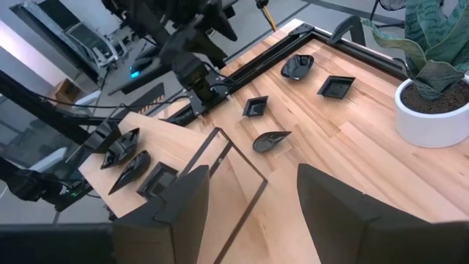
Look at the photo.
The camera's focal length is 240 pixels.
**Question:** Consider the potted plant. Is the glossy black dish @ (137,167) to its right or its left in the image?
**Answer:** left

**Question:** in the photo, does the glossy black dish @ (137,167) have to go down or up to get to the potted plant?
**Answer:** up

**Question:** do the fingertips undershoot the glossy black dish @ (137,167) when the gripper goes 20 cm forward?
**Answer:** yes

